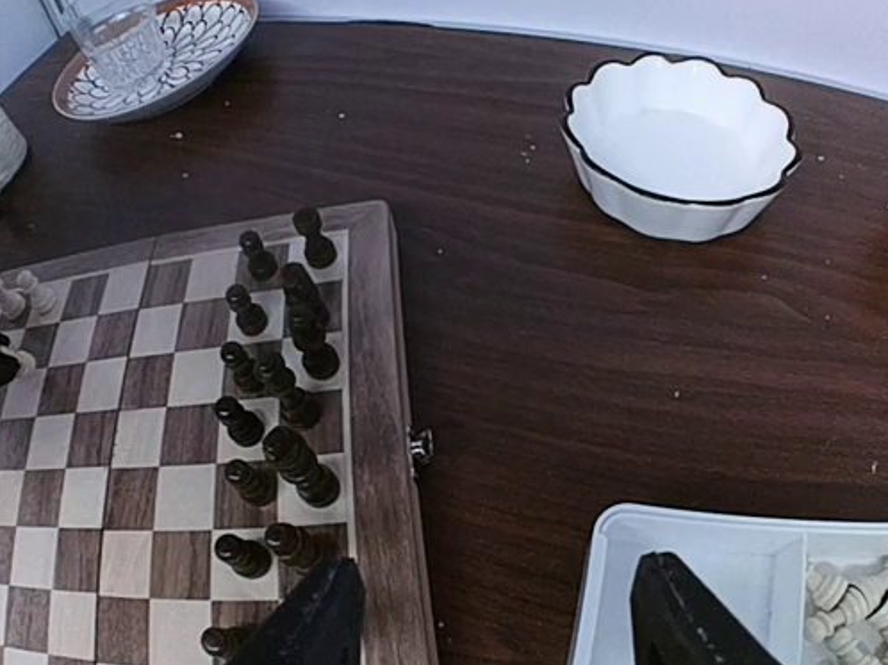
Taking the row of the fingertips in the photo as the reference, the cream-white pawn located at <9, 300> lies above it.
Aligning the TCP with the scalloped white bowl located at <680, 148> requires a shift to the right.
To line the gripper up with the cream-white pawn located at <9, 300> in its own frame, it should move 29 centimetres left and 5 centimetres down.
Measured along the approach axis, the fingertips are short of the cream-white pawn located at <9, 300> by 19 centimetres.
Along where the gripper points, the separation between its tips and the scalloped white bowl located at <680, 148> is 31 centimetres.
